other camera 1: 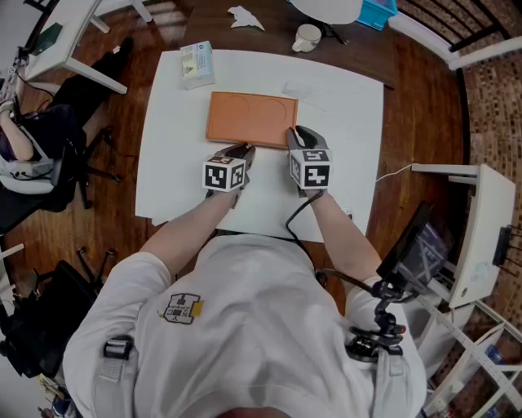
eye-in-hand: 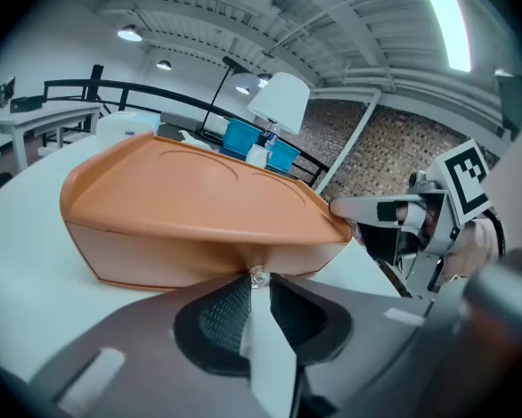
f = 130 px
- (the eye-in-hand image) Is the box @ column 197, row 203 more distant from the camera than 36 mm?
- Yep
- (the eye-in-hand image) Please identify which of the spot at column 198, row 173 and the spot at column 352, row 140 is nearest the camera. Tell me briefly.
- Going with the spot at column 198, row 173.
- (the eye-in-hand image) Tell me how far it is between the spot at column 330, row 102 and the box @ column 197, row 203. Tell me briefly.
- Around 3774 mm, point to point.
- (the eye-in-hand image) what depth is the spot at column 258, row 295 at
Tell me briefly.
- 126 mm from the camera.
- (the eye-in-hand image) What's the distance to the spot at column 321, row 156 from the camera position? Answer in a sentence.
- The camera is 2463 mm from the spot at column 321, row 156.
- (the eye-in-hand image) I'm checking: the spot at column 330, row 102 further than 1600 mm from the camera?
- Yep
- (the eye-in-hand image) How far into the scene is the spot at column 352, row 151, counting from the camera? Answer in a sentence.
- It's 1910 mm away.
